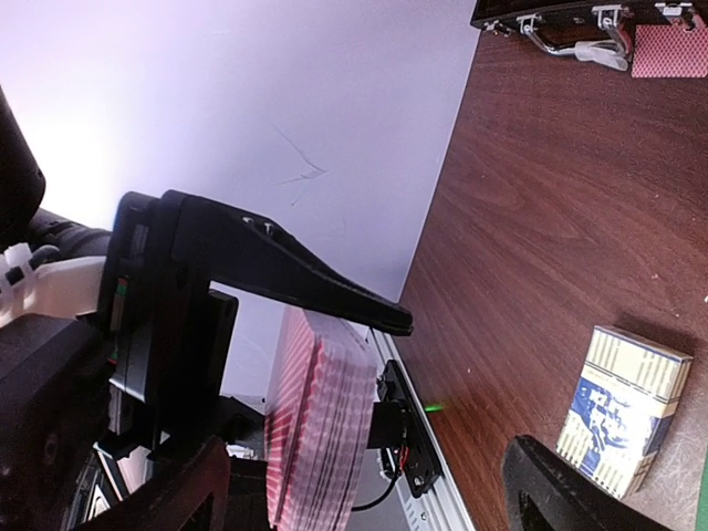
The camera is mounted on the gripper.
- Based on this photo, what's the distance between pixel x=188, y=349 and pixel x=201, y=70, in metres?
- Measured in 3D, the distance from pixel x=188, y=349 to pixel x=201, y=70 is 0.414 metres.
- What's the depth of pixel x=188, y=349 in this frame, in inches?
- Looking through the camera, pixel x=188, y=349 is about 5.6 inches away.
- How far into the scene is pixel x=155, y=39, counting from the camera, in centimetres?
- Seen from the camera, pixel x=155, y=39 lies at a depth of 37.6 centimetres.
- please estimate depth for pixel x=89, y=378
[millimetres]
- In this image, the depth of pixel x=89, y=378 is roughly 63 millimetres.
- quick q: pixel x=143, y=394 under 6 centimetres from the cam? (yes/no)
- No.
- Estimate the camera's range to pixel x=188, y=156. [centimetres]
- Pixel x=188, y=156 is at a depth of 46.4 centimetres.
